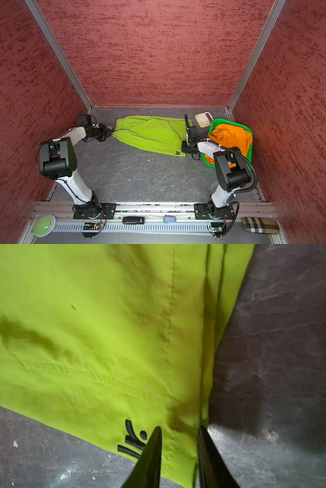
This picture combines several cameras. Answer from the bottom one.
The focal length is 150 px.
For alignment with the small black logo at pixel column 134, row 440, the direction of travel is left.
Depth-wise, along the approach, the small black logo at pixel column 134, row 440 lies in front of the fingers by 1.9 centimeters.
